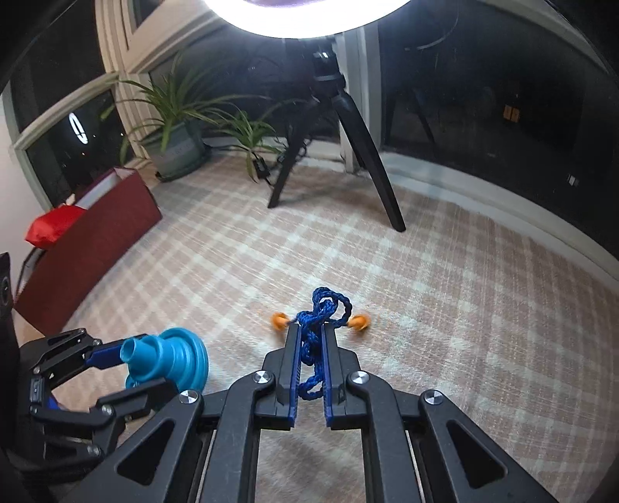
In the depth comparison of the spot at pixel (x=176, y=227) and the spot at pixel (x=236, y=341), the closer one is the spot at pixel (x=236, y=341).
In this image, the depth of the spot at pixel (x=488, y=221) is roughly 25.1 centimetres.
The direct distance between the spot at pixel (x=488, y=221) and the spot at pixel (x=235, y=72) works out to 50.9 centimetres.
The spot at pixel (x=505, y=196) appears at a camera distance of 25.5 centimetres.
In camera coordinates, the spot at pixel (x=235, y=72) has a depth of 33.5 centimetres.
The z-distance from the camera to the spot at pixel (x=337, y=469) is 12.0 centimetres.
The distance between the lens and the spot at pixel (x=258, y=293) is 22.3 centimetres.
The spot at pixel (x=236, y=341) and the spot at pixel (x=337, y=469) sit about 13.2 centimetres from each other.
